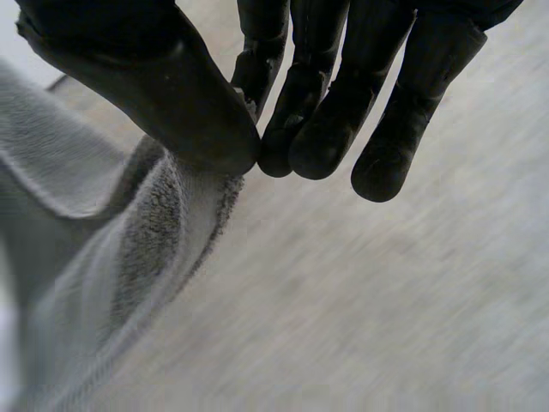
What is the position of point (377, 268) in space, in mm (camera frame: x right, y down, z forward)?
(178, 109, 566)

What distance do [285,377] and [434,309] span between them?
0.258m

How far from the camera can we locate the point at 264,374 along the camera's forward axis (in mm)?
531

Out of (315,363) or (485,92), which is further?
(485,92)

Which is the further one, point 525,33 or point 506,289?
point 525,33

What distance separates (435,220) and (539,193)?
181mm

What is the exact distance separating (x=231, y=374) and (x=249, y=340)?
0.059 m

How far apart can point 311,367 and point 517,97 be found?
62.6 cm

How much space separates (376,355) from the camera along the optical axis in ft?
1.700

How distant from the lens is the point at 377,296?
55.0cm

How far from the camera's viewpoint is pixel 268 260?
0.598 m

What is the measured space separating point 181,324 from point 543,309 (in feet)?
1.880

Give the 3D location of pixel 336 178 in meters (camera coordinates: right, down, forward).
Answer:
(0.122, -0.045, 0.636)

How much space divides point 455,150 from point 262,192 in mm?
368

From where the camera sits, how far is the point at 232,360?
0.545m

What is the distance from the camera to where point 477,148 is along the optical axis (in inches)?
24.27

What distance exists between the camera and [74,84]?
0.838m

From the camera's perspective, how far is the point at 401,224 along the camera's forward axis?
587mm

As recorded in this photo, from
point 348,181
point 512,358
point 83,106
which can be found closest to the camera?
point 512,358

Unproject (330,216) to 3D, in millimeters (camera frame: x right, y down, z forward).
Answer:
(107, 24, 611)

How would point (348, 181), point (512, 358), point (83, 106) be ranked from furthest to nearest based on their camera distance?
point (83, 106) → point (348, 181) → point (512, 358)

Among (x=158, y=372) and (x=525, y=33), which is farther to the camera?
(x=525, y=33)

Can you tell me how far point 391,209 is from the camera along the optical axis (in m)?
0.599
